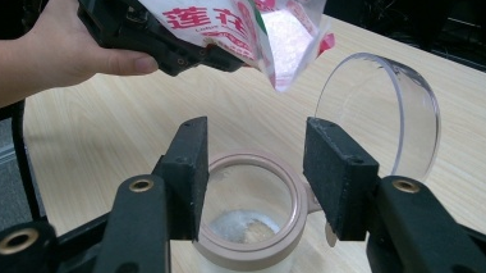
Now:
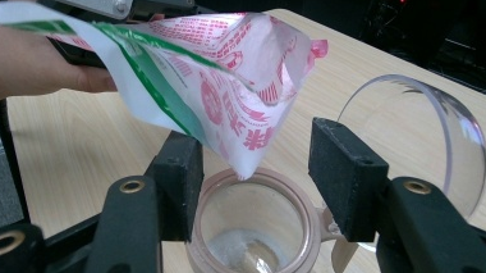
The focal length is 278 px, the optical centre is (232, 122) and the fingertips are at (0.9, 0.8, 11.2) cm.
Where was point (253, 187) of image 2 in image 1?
[248, 169]
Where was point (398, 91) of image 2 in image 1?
[371, 68]
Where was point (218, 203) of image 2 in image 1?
[215, 185]
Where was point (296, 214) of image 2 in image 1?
[286, 190]
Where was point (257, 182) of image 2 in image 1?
[251, 163]
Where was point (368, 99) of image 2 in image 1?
[346, 75]
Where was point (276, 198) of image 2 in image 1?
[269, 177]
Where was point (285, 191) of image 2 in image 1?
[277, 170]
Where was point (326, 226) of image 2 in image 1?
[313, 198]
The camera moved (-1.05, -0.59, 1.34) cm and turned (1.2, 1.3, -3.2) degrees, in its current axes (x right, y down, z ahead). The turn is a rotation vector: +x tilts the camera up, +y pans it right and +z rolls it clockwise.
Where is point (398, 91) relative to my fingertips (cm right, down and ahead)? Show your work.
In image 1: (371, 68)
Lens distortion: small
With the camera's turn undone = (371, 68) rotated by (-1.2, -1.3, 3.2) degrees = (365, 82)
Shift in x = 365 - 398 = -33 px
Pixels from centre = 365 - 232 = 133 px
Depth = (focal length * move right - pixels from centre * move ahead) / shift = (278 * (-1.05) - 133 * 1.34) / (-33) = (-291.9 - 178.22) / (-33) = -470.12 / (-33) = 14.2 cm
Right of the camera = (x - centre x) * depth / focal length = (398 - 232) * 14.2 / 278 = 8.5 cm
Down from the camera = (y - centre y) * depth / focal length = (91 - 122) * 14.2 / 278 = -1.6 cm
Offset = (right, down, depth) - fingertips = (8.5, -1.6, 14.2) - (0.9, 0.8, 11.2) = (7.6, -2.4, 3.0) cm
Between the fingers? no
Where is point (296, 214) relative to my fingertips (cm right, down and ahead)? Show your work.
In image 1: (286, 190)
Lens distortion: small
With the camera's turn undone = (286, 190) rotated by (-1.2, -1.3, 3.2) degrees = (276, 199)
Shift in x = 276 - 296 = -20 px
Pixels from centre = 276 - 232 = 44 px
Depth = (focal length * move right - pixels from centre * move ahead) / shift = (278 * (-1.05) - 44 * 1.34) / (-20) = (-291.9 - 58.96) / (-20) = -350.86 / (-20) = 17.5 cm
Right of the camera = (x - centre x) * depth / focal length = (296 - 232) * 17.5 / 278 = 4.0 cm
Down from the camera = (y - centre y) * depth / focal length = (214 - 122) * 17.5 / 278 = 5.8 cm
Offset = (right, down, depth) - fingertips = (4.0, 5.8, 17.5) - (0.9, 0.8, 11.2) = (3.1, 5.0, 6.3) cm
Between the fingers? no
